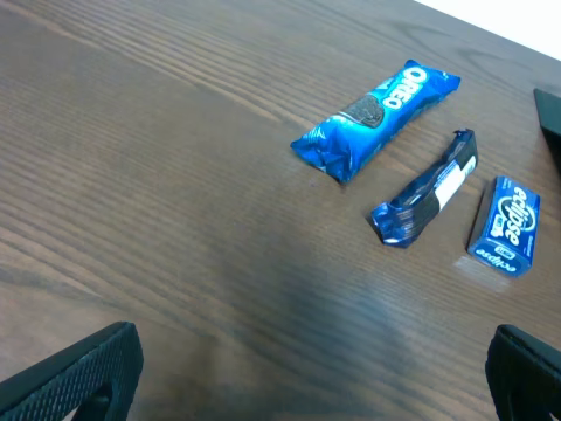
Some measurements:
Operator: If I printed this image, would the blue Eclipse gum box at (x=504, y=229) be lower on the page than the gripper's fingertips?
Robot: No.
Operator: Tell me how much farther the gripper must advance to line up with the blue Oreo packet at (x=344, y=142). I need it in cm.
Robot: 18.3 cm.
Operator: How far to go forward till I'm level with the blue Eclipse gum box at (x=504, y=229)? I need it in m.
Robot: 0.164 m.
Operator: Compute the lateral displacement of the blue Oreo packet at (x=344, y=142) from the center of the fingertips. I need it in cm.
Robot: Right: 2.3 cm.
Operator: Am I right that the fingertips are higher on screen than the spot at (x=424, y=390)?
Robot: Yes.
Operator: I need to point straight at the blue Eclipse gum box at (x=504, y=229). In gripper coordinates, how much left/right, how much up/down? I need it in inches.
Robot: Right: 5.4 in, then down: 2.3 in.
